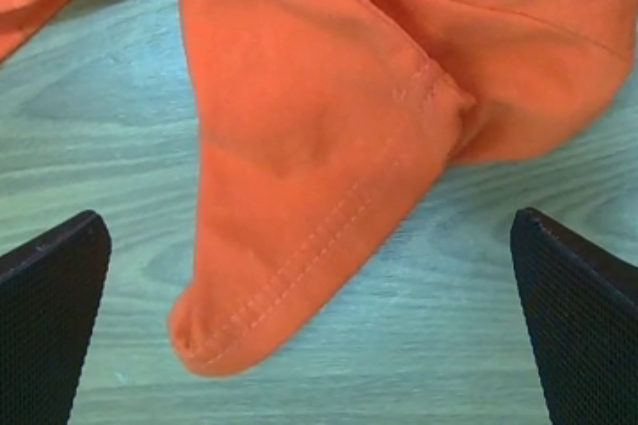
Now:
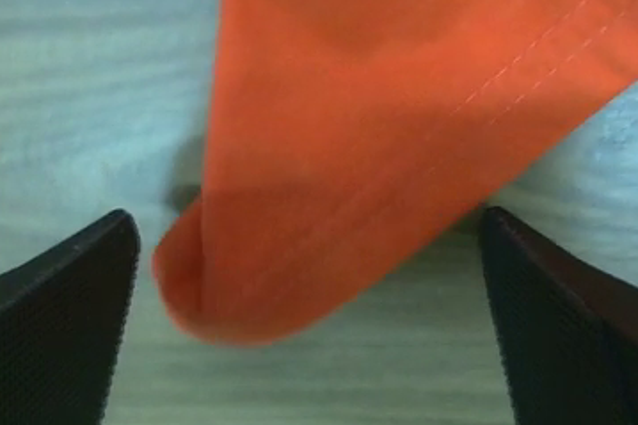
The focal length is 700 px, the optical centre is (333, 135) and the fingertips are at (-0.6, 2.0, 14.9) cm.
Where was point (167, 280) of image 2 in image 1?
[177, 327]
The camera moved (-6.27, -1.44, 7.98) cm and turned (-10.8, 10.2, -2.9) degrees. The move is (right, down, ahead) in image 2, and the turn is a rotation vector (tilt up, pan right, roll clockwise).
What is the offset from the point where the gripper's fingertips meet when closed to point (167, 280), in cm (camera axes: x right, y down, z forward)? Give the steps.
In image 1: (177, 327)
Lens distortion: small
With the camera's turn undone = (177, 327) rotated by (10.8, -10.2, 2.9) degrees = (40, 186)
Disparity in x = 40 - 167 = -127 px
Pixels from centre = 40 - 333 = -293 px
Depth = (focal length * move right - pixels from centre * move ahead) / disparity = (700 * (-6.27) - (-293) * 7.98) / (-127) = (-4389 - (-2338.14)) / (-127) = -2050.86 / (-127) = 16.1 cm
Right of the camera = (x - centre x) * depth / focal length = (167 - 333) * 16.1 / 700 = -3.8 cm
Down from the camera = (y - centre y) * depth / focal length = (280 - 135) * 16.1 / 700 = 3.3 cm
From the fingertips = (right, down, depth) - fingertips = (-3.8, 3.3, 16.1) - (-0.6, 2.0, 14.9) = (-3.2, 1.3, 1.2) cm
Between the fingers? maybe
